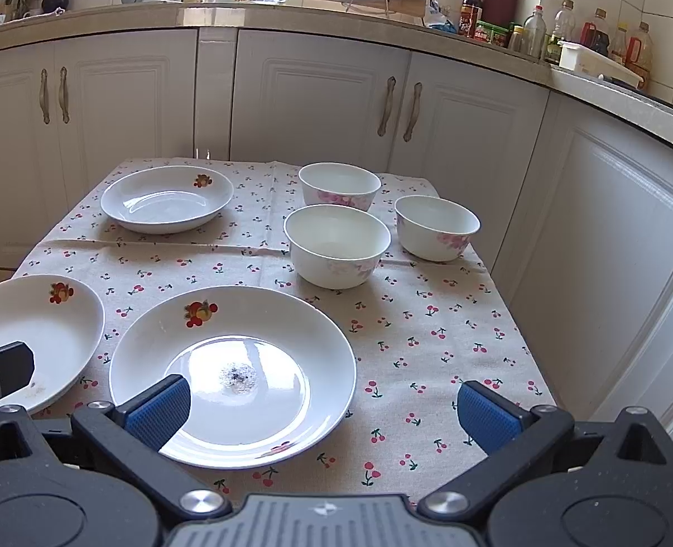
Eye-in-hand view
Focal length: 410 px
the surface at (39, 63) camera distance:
71.7 centimeters
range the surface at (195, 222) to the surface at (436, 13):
111.1 centimeters
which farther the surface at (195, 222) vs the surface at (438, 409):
the surface at (195, 222)
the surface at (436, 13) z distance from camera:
110.6 centimeters
